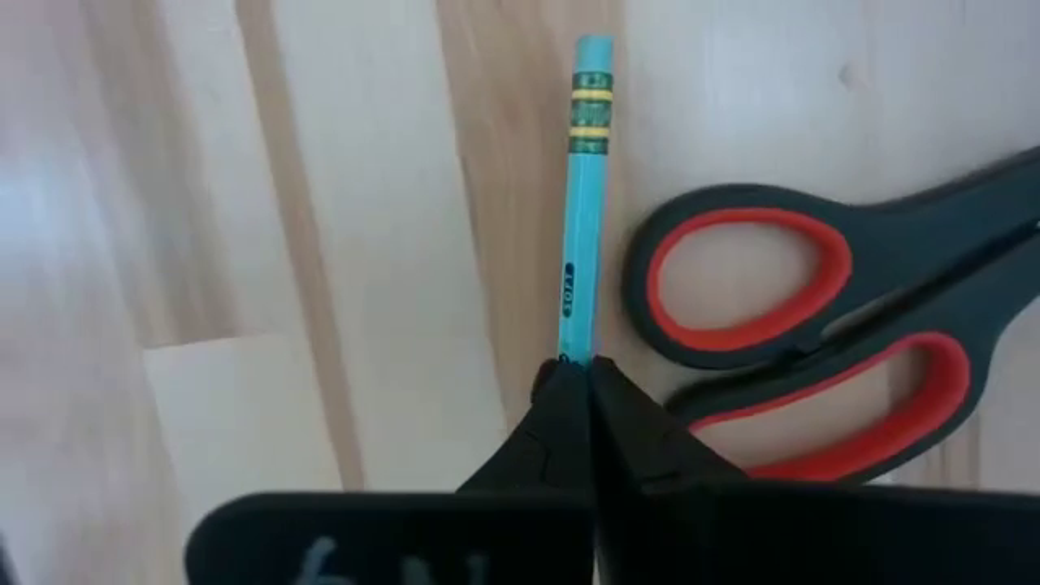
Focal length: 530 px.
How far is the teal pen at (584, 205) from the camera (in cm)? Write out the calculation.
True size ≈ 6.1 cm
Endpoints: (575, 359), (595, 36)
Apparent size = √((595 − 575)² + (359 − 36)²) = 324 px
Distance = focal length × true size / apparent size = 530 × 6.1 / 324 = 10.0 cm
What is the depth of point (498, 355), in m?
0.124
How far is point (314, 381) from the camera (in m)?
0.128
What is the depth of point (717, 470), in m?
0.063
